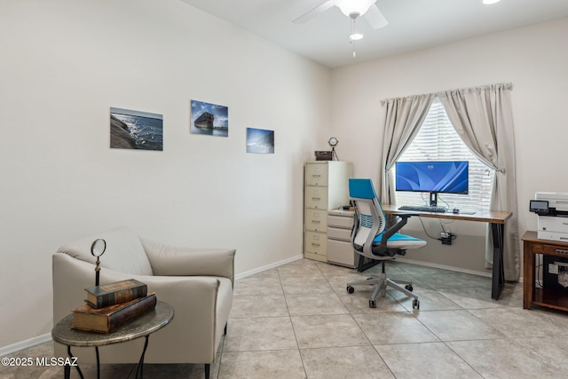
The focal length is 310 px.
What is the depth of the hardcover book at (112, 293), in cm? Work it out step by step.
Edges: (85, 299), (147, 287)
Actual size ≈ 28.2 cm
Size in the image = sqrt((147 - 85)^2 + (299 - 287)^2) = 63 px
Distance from the camera = focal length * actual size / size in the image = 310 * 28.2 / 63 = 138.8 cm
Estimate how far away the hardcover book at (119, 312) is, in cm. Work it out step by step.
Edges: (72, 322), (154, 309)
Actual size ≈ 34.4 cm
Size in the image = sqrt((154 - 72)^2 + (322 - 309)^2) = 83 px
Distance from the camera = focal length * actual size / size in the image = 310 * 34.4 / 83 = 128.5 cm
